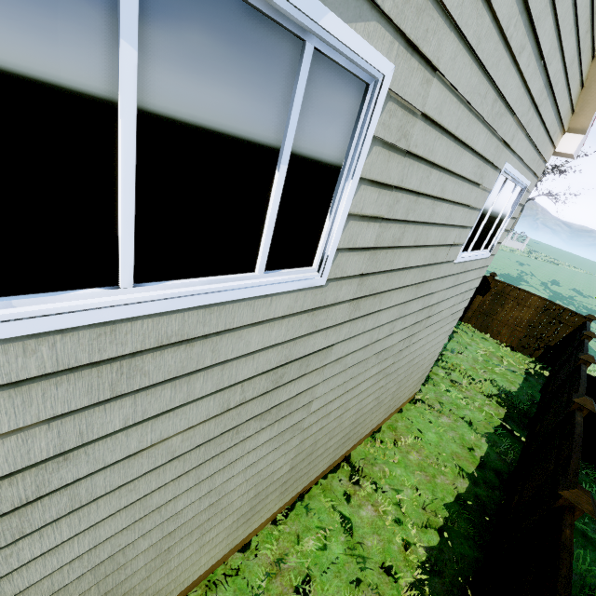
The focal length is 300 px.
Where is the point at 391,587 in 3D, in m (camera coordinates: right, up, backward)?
(1.29, -3.99, -4.11)

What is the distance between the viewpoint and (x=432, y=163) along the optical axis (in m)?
2.56

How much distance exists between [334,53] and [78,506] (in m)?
2.74

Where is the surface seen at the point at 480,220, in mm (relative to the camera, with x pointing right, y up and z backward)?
(2716, 1160, -4445)

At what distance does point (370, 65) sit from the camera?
5.23ft

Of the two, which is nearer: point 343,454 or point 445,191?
point 445,191

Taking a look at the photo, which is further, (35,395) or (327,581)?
(327,581)

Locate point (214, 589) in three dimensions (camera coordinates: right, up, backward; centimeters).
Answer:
(-102, -356, -364)

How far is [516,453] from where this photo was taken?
706 cm

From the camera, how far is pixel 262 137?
1.42 meters

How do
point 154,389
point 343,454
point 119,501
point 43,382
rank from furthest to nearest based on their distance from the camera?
point 343,454 > point 119,501 > point 154,389 > point 43,382

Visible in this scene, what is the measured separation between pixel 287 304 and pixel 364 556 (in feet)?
14.7

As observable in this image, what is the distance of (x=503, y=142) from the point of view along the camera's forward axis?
3.46m

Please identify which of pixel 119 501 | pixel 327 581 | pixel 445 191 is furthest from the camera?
pixel 327 581

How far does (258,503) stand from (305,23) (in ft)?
14.5

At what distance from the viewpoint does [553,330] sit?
11578 mm

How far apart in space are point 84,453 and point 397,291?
3.05 metres

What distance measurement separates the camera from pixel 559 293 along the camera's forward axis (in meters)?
27.0

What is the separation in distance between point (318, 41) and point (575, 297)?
3628 cm

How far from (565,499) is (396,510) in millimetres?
2600

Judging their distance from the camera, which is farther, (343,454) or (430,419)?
(430,419)

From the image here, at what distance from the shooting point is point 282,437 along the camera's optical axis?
3170mm

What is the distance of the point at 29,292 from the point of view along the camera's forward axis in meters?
1.09
